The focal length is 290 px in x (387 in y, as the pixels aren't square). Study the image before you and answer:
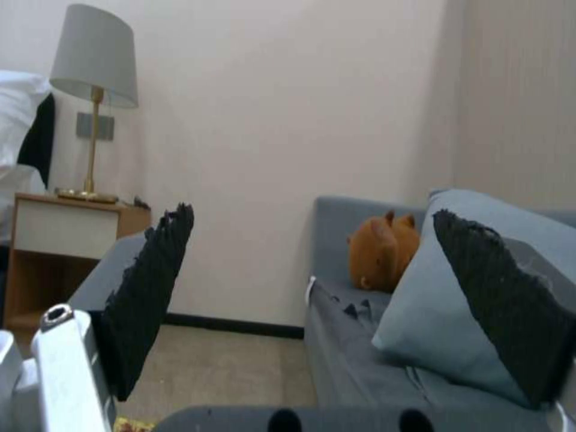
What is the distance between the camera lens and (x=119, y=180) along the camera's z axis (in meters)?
1.476

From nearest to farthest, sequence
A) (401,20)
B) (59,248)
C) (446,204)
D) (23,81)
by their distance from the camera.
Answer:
(446,204) → (59,248) → (23,81) → (401,20)

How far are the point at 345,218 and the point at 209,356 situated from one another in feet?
2.562

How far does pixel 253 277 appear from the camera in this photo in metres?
1.528

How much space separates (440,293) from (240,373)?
871mm

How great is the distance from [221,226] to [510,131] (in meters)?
1.373

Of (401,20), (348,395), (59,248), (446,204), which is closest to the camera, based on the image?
(348,395)

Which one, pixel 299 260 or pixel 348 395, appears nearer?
pixel 348 395

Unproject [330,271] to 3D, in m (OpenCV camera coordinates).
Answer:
(0.202, 0.192, 1.396)

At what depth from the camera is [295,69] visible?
5.137 ft

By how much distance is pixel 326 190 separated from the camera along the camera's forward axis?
1.567 metres

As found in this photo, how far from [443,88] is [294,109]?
85.6cm

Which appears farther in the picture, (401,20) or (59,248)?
(401,20)

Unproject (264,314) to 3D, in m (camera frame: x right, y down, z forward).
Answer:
(-0.125, 0.378, 1.531)

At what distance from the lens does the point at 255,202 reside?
1.535m

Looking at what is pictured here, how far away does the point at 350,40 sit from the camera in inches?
62.80

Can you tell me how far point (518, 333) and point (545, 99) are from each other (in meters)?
1.417

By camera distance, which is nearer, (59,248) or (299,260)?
(59,248)

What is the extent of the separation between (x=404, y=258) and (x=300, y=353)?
0.614 meters

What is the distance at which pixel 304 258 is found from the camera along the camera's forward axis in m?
1.552

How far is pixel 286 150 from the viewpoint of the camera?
1554mm

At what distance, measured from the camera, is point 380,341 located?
0.527m

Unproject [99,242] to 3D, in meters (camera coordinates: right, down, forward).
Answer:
(-0.738, 0.073, 1.139)
